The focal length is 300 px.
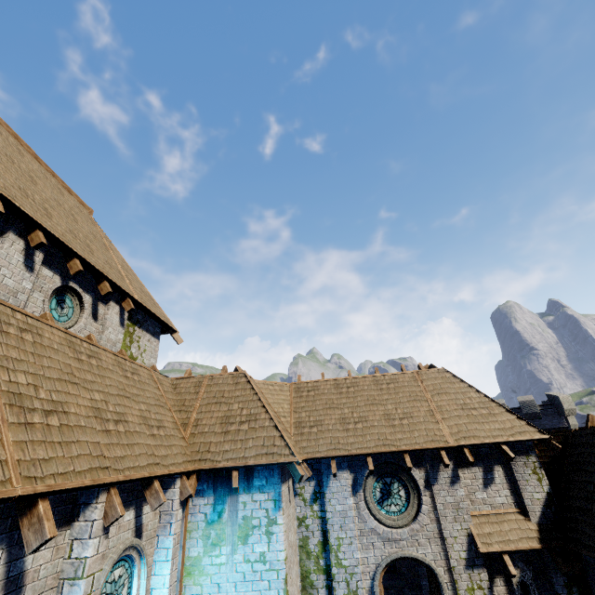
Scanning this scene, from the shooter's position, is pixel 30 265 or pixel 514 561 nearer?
pixel 30 265

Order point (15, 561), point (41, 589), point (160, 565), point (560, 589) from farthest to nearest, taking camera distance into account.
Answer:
point (560, 589), point (160, 565), point (41, 589), point (15, 561)

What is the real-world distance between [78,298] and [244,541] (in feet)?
29.0

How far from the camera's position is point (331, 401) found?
1312 cm

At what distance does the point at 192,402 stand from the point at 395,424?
7830mm

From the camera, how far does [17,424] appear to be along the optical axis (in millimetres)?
4344

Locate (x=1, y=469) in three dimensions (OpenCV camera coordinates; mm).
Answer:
(-3680, 2143, 3697)

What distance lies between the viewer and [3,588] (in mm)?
3896

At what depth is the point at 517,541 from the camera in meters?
9.51

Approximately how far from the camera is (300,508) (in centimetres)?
1078

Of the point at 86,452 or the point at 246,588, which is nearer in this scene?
the point at 86,452

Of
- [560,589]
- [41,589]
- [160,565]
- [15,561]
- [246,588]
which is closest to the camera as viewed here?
[15,561]

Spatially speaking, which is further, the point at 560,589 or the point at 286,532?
the point at 560,589

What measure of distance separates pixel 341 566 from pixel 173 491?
252 inches

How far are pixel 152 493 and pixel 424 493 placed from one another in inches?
356

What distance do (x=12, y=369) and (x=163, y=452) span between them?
4.02 meters

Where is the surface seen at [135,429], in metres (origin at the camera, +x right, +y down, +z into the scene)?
(-3.86, 3.15, 7.08)

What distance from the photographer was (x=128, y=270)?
46.2ft

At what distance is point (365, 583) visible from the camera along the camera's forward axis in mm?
9625

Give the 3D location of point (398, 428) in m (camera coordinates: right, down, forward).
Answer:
(3.94, 5.10, 11.62)

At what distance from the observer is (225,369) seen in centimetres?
1224

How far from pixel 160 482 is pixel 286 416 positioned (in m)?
5.76

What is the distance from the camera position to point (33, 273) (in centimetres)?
789
